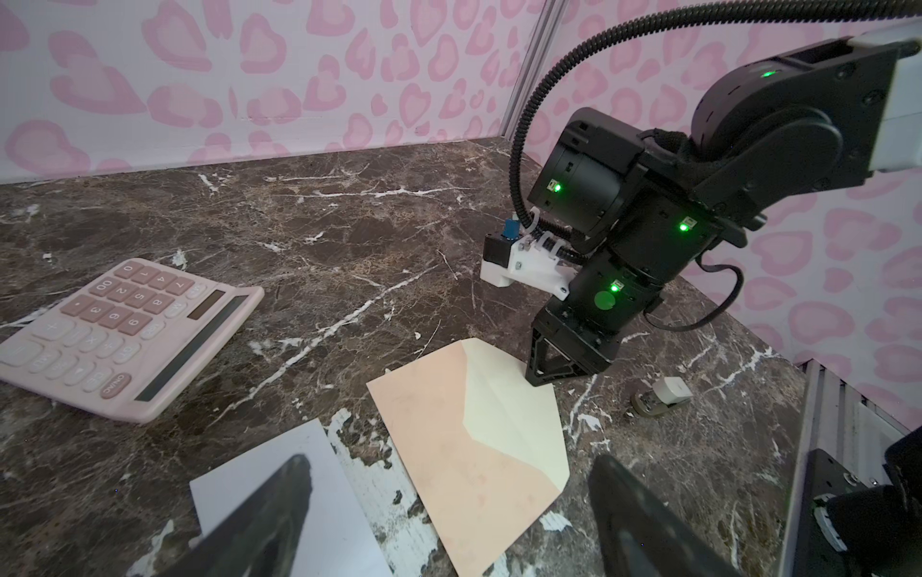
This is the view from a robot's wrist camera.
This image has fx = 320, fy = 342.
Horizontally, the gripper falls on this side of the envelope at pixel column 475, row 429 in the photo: left
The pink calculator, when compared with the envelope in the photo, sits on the left.
